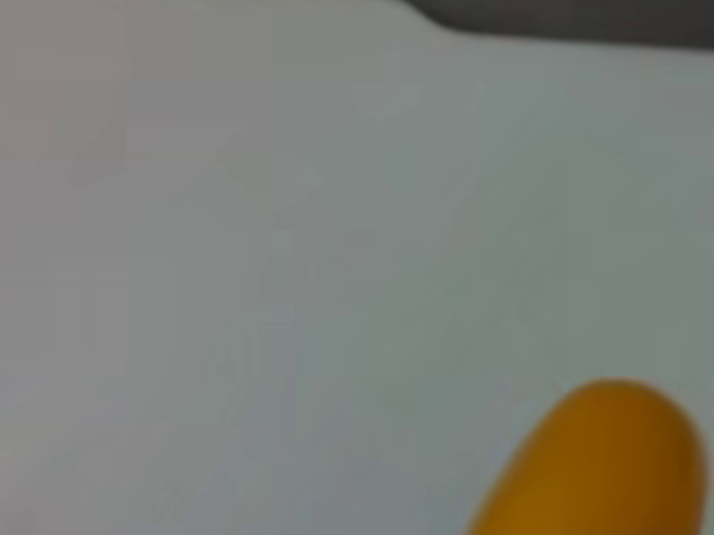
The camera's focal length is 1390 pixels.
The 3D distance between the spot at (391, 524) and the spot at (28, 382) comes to 0.156 m.
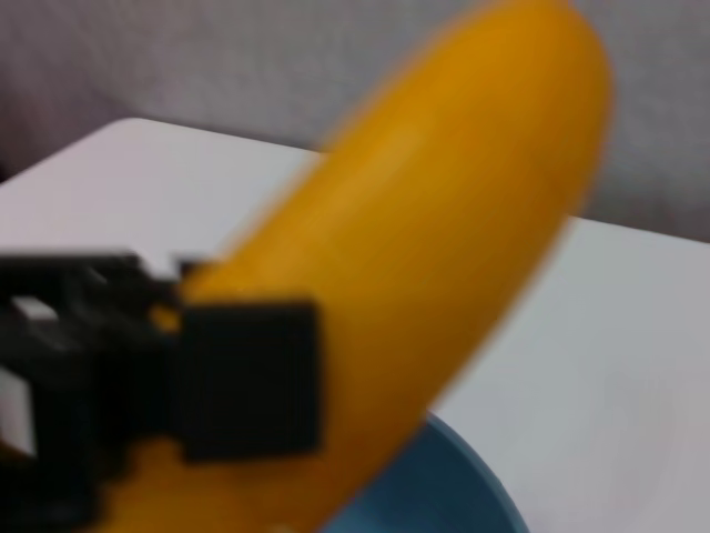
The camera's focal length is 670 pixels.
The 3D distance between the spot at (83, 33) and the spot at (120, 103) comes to 0.090 m.
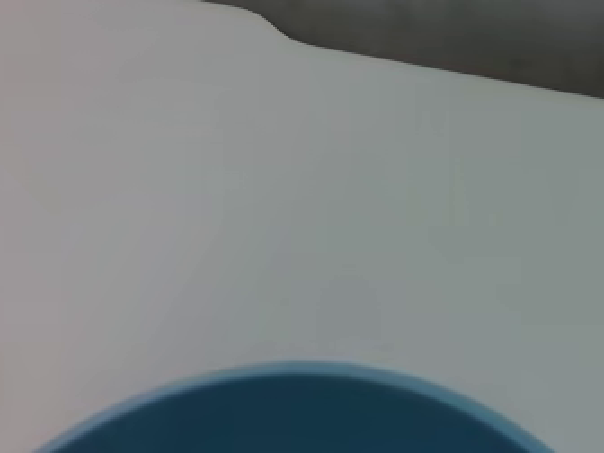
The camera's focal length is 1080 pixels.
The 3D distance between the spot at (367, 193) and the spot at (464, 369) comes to 0.120 m.
